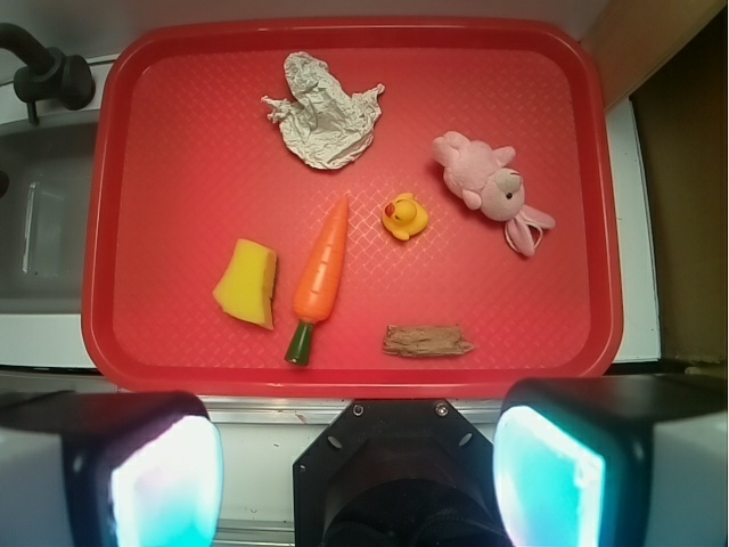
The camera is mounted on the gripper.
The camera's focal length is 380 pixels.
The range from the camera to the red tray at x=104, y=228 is 31.0 cm.
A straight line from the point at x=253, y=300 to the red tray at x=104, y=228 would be 14.9 cm long.
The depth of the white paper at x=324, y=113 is 30.5 cm.
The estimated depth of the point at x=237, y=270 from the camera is 29.1 cm.
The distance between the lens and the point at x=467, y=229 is 31.3 cm.
